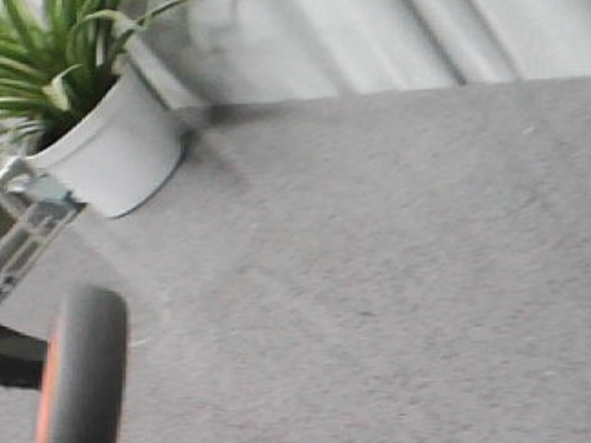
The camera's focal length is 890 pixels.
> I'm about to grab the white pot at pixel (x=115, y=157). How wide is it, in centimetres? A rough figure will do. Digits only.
16
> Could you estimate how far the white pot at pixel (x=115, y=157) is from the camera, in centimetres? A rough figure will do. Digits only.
110
